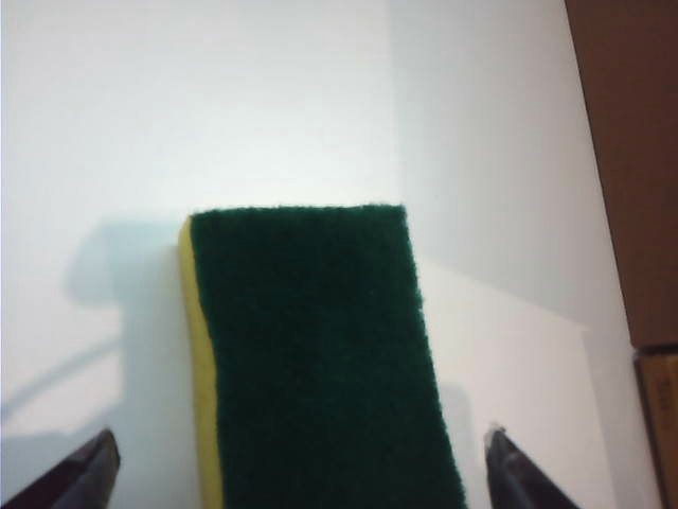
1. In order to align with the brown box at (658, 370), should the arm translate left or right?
My answer: right.
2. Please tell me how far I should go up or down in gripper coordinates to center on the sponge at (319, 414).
In the gripper frame, the vertical correction needed to align with the sponge at (319, 414) is 2.1 centimeters down.
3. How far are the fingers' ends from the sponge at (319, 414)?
Around 3.5 centimeters to the sponge.
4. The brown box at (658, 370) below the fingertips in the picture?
No.
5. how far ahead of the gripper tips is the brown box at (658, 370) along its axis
Close to 10.2 centimeters.
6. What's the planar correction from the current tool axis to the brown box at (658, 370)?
Shift 14.8 centimeters to the right and 7.1 centimeters down.
